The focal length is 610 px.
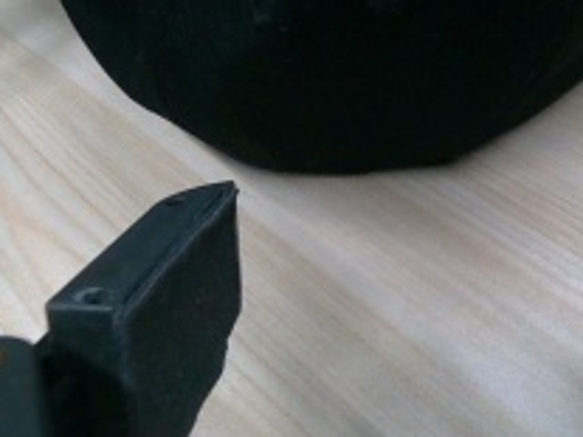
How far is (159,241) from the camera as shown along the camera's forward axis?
78 mm

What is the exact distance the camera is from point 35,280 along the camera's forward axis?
0.156 metres

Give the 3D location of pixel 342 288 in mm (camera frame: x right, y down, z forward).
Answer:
(12, 15, 137)

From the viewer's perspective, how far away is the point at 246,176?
0.527 feet

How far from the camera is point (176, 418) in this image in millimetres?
77

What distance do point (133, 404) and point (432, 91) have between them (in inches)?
3.26

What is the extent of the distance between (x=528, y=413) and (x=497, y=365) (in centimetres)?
1.1

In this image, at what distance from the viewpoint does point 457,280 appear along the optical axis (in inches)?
5.18

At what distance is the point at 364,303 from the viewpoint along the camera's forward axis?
133mm

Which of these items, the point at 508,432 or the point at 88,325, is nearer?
the point at 88,325

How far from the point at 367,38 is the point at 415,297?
5.6cm

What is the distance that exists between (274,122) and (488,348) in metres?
0.064

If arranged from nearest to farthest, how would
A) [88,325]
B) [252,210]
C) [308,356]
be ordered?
[88,325] → [308,356] → [252,210]

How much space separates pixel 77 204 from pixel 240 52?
0.073m

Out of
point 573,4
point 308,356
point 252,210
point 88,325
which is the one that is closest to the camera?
point 88,325

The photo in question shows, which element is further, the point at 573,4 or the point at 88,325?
the point at 573,4

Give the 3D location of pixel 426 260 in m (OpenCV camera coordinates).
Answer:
(0.031, 0.010, 0.136)

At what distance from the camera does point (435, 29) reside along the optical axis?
0.357ft

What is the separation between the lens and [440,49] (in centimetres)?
11.3

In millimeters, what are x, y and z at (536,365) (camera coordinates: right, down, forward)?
(49, 29, 117)

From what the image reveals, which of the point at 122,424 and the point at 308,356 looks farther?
the point at 308,356

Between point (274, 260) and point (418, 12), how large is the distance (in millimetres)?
66

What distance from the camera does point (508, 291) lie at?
0.127m
